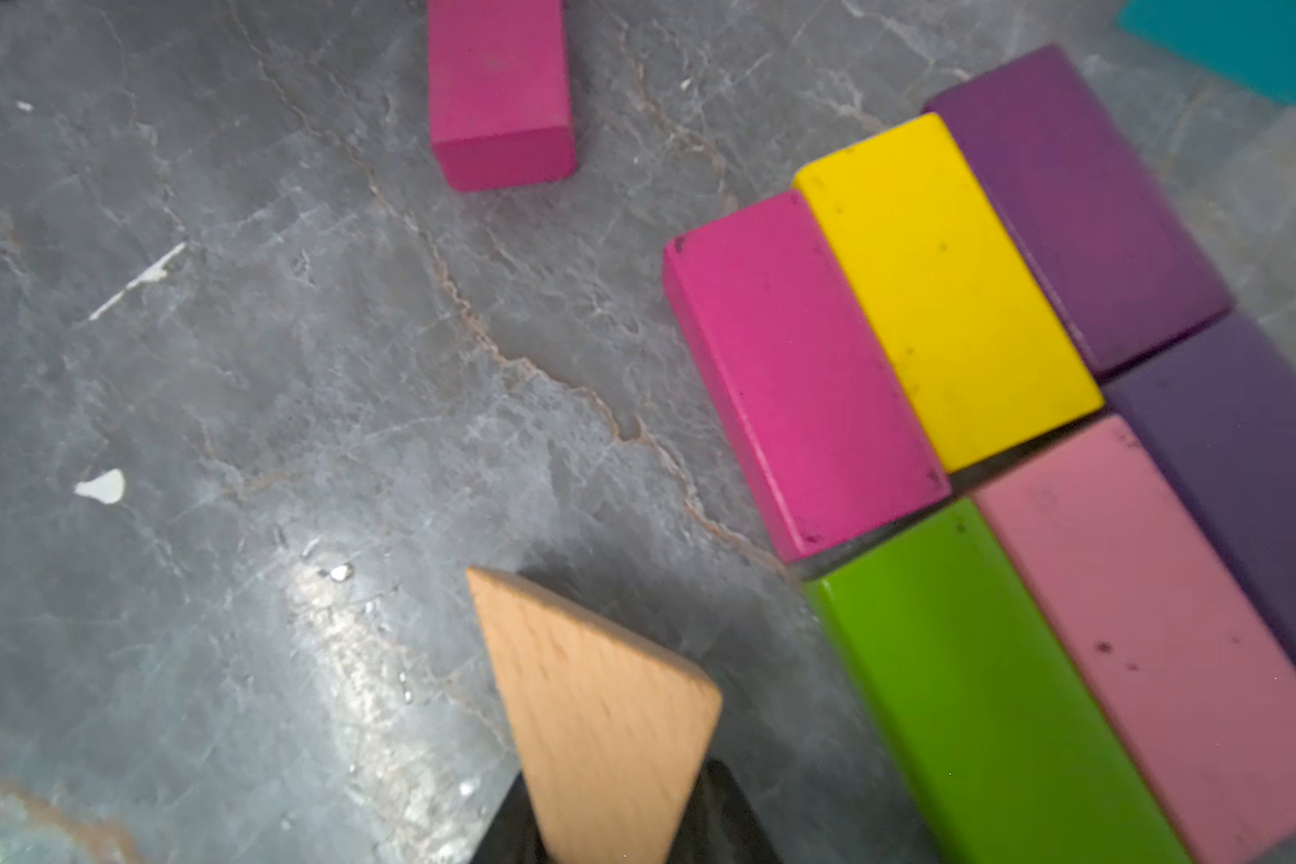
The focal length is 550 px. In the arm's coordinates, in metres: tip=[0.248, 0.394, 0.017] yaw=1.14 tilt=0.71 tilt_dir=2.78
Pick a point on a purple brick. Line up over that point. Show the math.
Purple brick: pixel (1130, 282)
Where the gripper would land: (626, 789)
Offset right in the picture ≈ 0.091 m
Offset up in the picture ≈ 0.082 m
Picture right, in the arm's axes = (cos(yaw), sin(yaw)) = (cos(1.14), sin(1.14)) = (0.418, 0.909)
Picture up, in the arm's axes = (-sin(yaw), cos(yaw)) = (-0.909, 0.418)
Move = offset right * picture right + offset up * picture up = 0.091 * (0.418, 0.909) + 0.082 * (-0.909, 0.418) = (-0.037, 0.117) m
New position = tip + move = (0.248, 0.394) + (-0.037, 0.117) = (0.211, 0.511) m
Length of the move = sqrt((-0.037)^2 + 0.117^2) = 0.123 m
Already lined up (within 0.02 m)? 0.123 >= 0.02, so no
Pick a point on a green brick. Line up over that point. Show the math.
Green brick: pixel (1037, 803)
Where the gripper would land: (626, 789)
Offset right in the picture ≈ 0.063 m
Offset up in the picture ≈ 0.002 m
Picture right, in the arm's axes = (cos(yaw), sin(yaw)) = (cos(1.14), sin(1.14)) = (0.418, 0.909)
Picture up, in the arm's axes = (-sin(yaw), cos(yaw)) = (-0.909, 0.418)
Move = offset right * picture right + offset up * picture up = 0.063 * (0.418, 0.909) + 0.002 * (-0.909, 0.418) = (0.025, 0.058) m
New position = tip + move = (0.248, 0.394) + (0.025, 0.058) = (0.273, 0.452) m
Length of the move = sqrt(0.025^2 + 0.058^2) = 0.063 m
Already lined up (within 0.02 m)? 0.063 >= 0.02, so no
